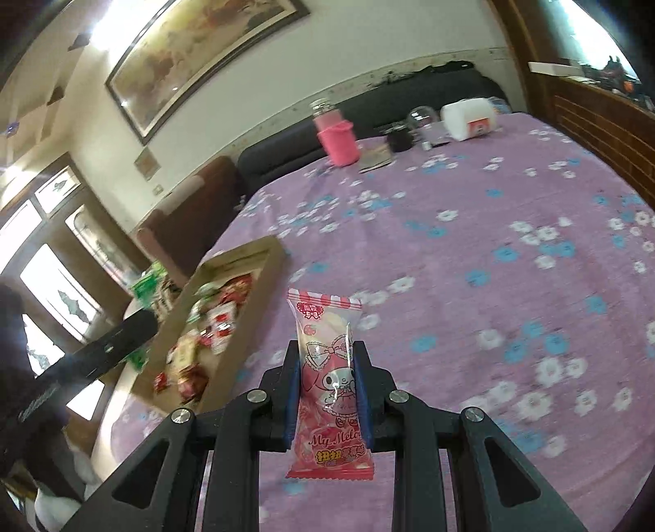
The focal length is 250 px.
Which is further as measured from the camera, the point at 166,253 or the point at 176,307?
the point at 166,253

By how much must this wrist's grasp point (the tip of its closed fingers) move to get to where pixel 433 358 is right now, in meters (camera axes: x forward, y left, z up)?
(0.055, -0.088, -0.026)

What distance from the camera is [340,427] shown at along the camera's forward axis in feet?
0.316

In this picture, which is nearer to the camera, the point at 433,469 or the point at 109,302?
the point at 433,469

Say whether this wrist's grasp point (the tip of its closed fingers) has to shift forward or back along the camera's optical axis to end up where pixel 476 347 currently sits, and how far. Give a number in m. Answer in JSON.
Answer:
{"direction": "forward", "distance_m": 0.041}

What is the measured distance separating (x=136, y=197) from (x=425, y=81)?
9.815ft

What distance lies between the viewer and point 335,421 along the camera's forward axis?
97mm

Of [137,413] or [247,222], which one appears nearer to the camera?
[137,413]

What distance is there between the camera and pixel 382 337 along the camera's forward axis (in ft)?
0.732

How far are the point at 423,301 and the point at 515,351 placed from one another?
101mm

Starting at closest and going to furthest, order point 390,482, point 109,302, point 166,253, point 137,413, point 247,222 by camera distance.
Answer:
point 390,482
point 137,413
point 247,222
point 166,253
point 109,302

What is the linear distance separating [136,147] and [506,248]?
9.404ft

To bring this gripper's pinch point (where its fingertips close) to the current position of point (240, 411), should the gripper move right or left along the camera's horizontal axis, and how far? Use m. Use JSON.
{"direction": "left", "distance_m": 0.028}

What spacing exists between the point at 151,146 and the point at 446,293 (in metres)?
2.639

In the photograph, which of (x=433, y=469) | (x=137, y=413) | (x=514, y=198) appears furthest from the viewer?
(x=137, y=413)

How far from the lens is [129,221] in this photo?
248.0 centimetres

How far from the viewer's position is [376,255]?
0.301m

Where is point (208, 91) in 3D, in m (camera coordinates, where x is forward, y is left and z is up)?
(1.352, 0.872, 1.453)

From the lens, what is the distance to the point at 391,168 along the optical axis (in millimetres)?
461

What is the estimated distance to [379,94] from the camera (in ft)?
3.796

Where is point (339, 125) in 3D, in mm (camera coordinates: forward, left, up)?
(522, -37, 379)

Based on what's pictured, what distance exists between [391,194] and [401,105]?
46.59 inches

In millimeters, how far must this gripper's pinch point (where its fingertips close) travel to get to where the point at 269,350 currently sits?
164

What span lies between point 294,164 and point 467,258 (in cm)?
148.5

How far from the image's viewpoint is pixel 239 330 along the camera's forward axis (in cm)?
28.0

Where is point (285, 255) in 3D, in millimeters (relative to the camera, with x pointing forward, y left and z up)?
(396, 61, 42)

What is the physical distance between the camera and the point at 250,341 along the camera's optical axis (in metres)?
0.296
